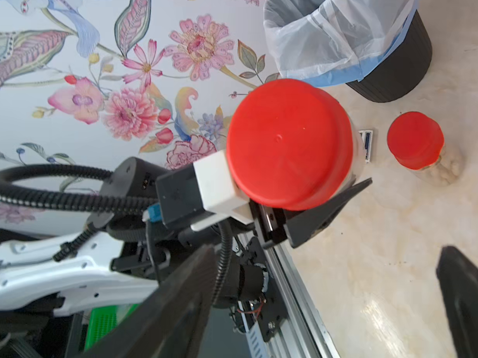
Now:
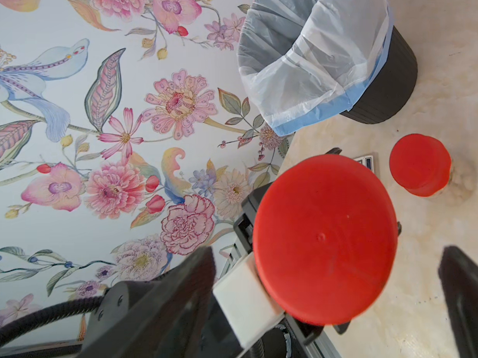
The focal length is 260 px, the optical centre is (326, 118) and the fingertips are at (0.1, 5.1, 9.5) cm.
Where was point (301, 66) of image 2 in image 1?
[323, 28]
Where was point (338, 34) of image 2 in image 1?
[364, 4]
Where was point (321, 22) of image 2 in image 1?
out of view
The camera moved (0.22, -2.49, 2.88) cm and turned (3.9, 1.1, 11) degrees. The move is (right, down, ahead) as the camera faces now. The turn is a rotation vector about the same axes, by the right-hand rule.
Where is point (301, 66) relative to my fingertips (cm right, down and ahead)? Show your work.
Same point in image 1: (323, 28)
Lens distortion: small, but non-square pixels can throw off triangulation
Estimated depth ~ 33.8 cm
Right of the camera ~ -3.3 cm
Down from the camera ~ -6.3 cm
From the fingertips = (right, down, depth) - fingertips = (-3.3, -6.3, 33.8) - (0.1, 5.1, 9.5) = (-3.4, -11.4, 24.3) cm
Would the fingertips close on that exact spot? no
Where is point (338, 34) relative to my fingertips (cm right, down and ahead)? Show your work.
Same point in image 1: (364, 4)
Lens distortion: small, but non-square pixels can throw off triangulation
Estimated depth ~ 31.7 cm
Right of the camera ~ 1.5 cm
Down from the camera ~ -9.6 cm
From the fingertips = (right, down, depth) - fingertips = (1.5, -9.6, 31.7) - (0.1, 5.1, 9.5) = (1.4, -14.7, 22.2) cm
Would the fingertips close on that exact spot? no
